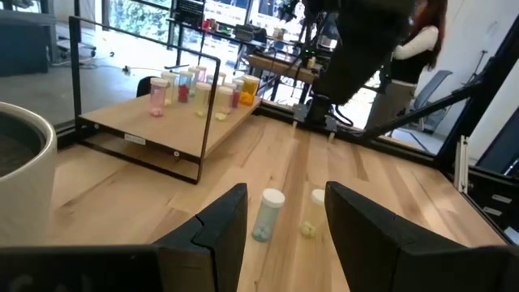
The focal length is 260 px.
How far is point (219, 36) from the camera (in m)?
3.267
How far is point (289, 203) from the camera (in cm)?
40.6
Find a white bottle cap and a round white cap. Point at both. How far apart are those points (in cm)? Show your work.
White bottle cap: pixel (160, 83), depth ≈ 47.2 cm
Round white cap: pixel (272, 198), depth ≈ 30.0 cm
Offset in the image plane ≈ 26.1 cm
Depth offset = 47.2 − 30.0 = 17.2 cm
Total distance = √(offset in the image plane² + depth offset²) = √(26.1² + 17.2²) = 31.3 cm
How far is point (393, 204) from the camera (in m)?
0.485
